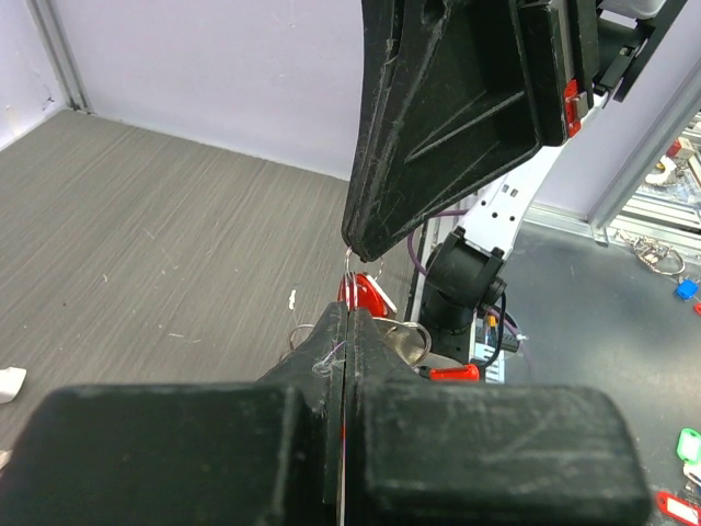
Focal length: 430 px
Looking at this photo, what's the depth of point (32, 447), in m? It's 0.031m away.
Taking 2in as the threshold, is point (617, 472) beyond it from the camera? No
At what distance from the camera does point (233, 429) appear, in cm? Looks like 3.2cm.
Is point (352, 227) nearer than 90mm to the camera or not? No
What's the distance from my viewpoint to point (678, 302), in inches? 25.8in, roughly.
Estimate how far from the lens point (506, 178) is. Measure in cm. 45.1cm from the camera.
